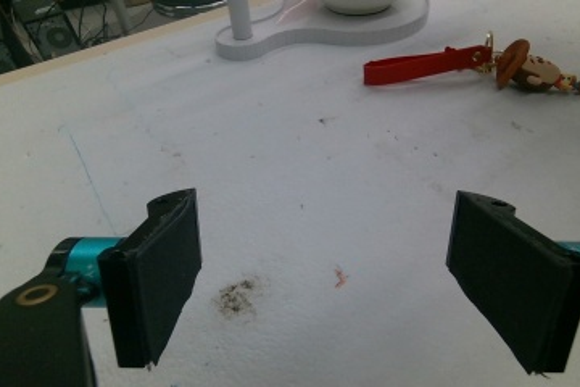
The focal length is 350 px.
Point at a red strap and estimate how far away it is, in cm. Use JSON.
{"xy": [393, 70], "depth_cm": 30.6}
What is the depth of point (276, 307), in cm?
17.7
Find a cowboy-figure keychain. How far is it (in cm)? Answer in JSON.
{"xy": [521, 68], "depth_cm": 28.4}
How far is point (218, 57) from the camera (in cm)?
37.6
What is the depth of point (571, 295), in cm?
6.3
